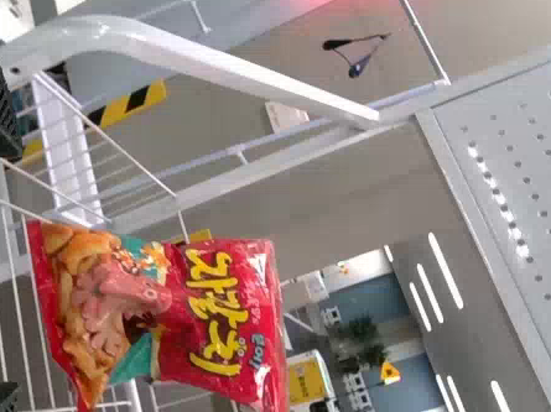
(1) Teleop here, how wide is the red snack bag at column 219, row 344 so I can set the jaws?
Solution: Roughly 108 mm.
